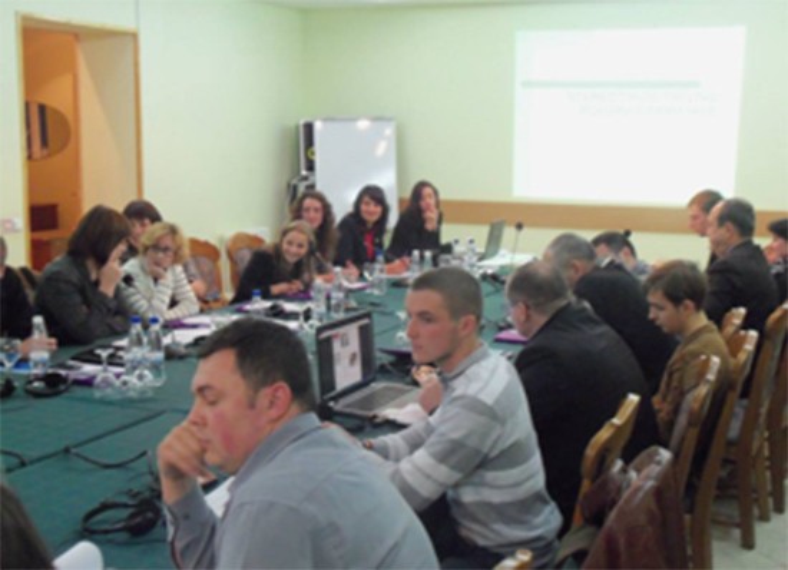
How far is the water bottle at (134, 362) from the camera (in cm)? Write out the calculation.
Opposite edges: (133, 316), (136, 397)
Actual size ≈ 28.5 cm
Apparent size = √((136 - 133)² + (397 - 316)²) = 81 px
Focal length ≈ 940 px
Distance = focal length × actual size / apparent size = 940 × 28.5 / 81 = 330.7 cm
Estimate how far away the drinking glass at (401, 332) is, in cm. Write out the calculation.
Opposite edges: (401, 310), (401, 348)
Actual size ≈ 15.6 cm
Apparent size = 348 - 310 = 38 px
Distance = focal length × actual size / apparent size = 940 × 15.6 / 38 = 385.9 cm
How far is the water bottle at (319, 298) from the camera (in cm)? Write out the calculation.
Opposite edges: (319, 280), (319, 322)
Actual size ≈ 21.1 cm
Apparent size = 322 - 280 = 42 px
Distance = focal length × actual size / apparent size = 940 × 21.1 / 42 = 472.2 cm
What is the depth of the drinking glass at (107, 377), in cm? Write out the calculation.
Opposite edges: (106, 348), (106, 398)
Actual size ≈ 16.8 cm
Apparent size = 398 - 348 = 50 px
Distance = focal length × actual size / apparent size = 940 × 16.8 / 50 = 315.8 cm
